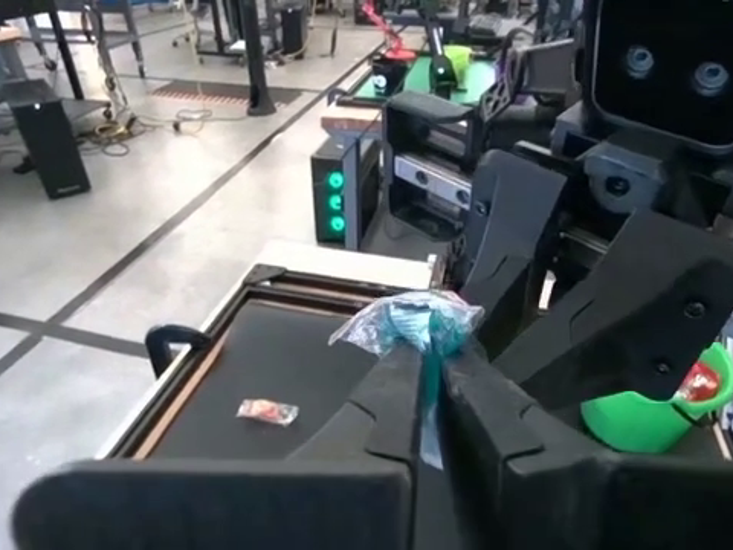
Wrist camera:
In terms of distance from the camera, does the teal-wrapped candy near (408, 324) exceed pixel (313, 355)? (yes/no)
no
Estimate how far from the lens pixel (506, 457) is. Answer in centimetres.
approx. 6.0 centimetres
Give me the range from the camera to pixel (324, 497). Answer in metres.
approx. 0.034 metres
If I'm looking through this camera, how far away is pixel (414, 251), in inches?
approx. 87.1 inches
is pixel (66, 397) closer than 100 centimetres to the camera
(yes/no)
no
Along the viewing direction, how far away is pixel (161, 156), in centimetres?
approx. 369.1 centimetres
